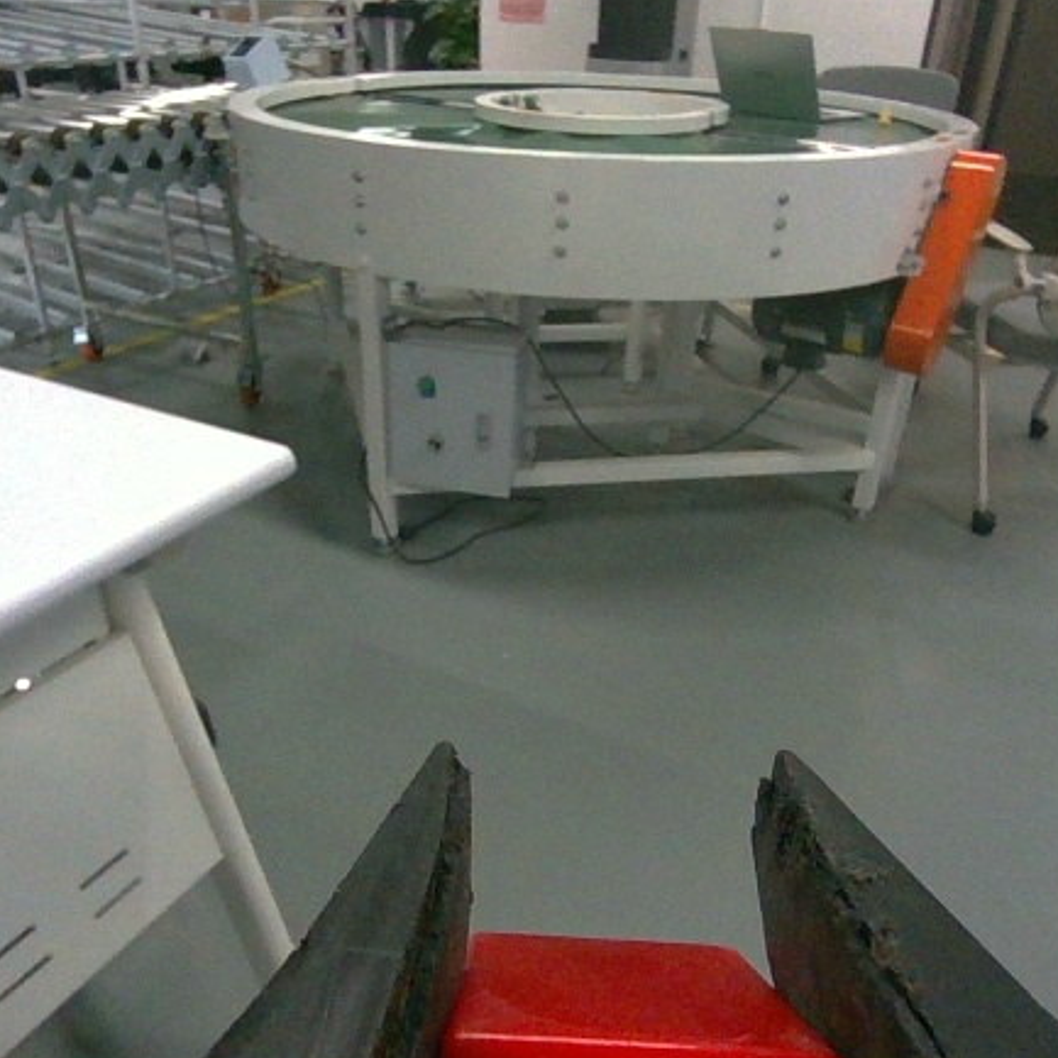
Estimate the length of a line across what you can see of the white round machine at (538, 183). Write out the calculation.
Actual size ≈ 134.9 cm
Endpoints: (240, 174), (936, 197)
Size in the image = √((936 - 240)² + (197 - 174)²) = 696 px
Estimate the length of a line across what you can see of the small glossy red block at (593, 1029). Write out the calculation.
Actual size ≈ 3.1 cm
Endpoints: (448, 1029), (809, 1029)
Size in the image = 809 - 448 = 361 px
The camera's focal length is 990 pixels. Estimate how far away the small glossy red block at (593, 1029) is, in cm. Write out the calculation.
Distance from the camera = focal length × actual size / size in the image = 990 × 3.1 / 361 = 8.5 cm
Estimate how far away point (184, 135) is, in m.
2.384
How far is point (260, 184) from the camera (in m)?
1.921
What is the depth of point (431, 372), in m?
1.877
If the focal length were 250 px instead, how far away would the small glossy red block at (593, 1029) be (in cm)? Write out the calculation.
Distance from the camera = focal length × actual size / size in the image = 250 × 3.1 / 361 = 2.1 cm
